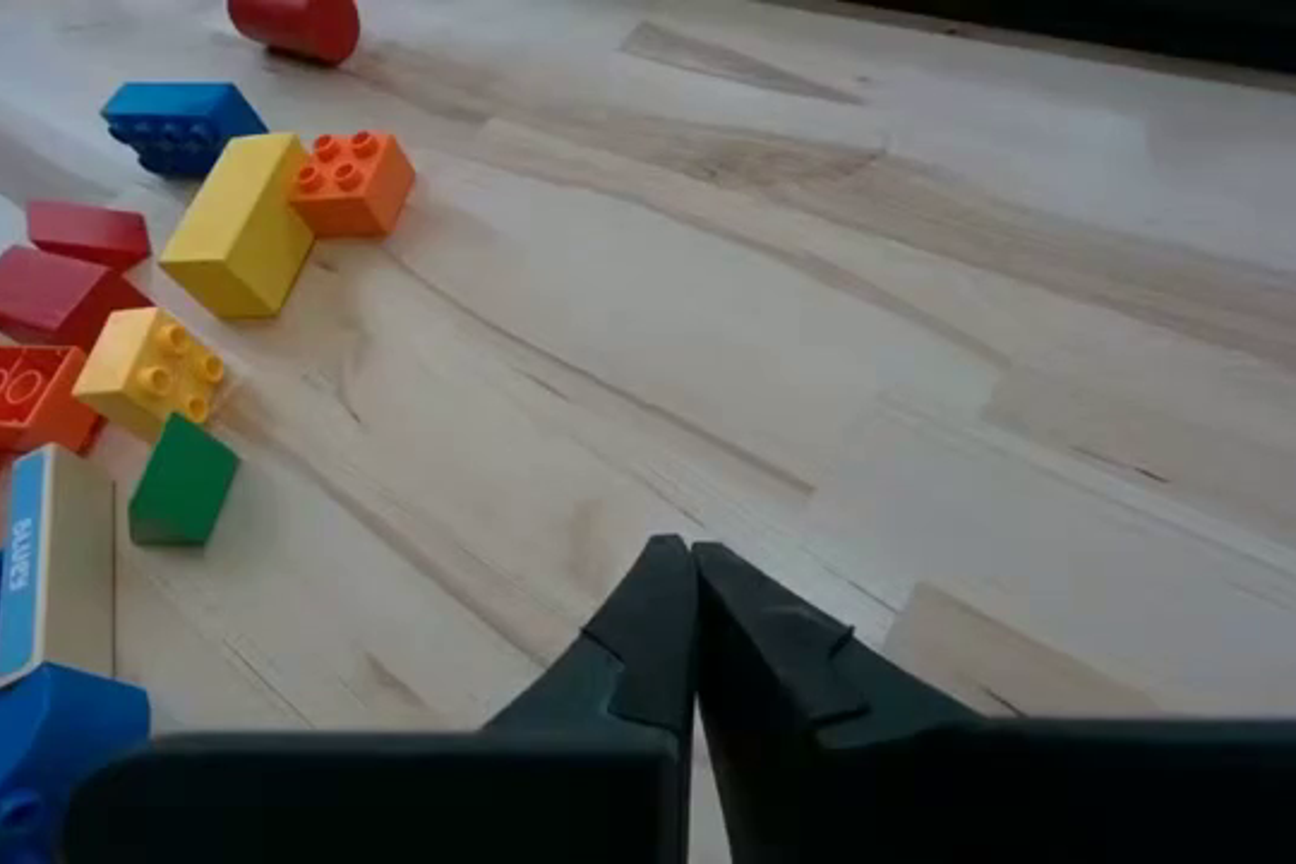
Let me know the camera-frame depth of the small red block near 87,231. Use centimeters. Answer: Approximately 31.0 centimeters.
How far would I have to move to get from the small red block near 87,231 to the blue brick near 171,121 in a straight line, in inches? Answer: Roughly 2.2 inches in a straight line.
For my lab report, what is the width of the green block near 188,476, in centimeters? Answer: I'd say 2.2 centimeters.
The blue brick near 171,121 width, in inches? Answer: Looks like 1.4 inches.
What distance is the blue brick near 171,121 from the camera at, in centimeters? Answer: Somewhere near 30.5 centimeters.
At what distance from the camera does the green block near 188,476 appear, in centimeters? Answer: That's 22.8 centimeters.
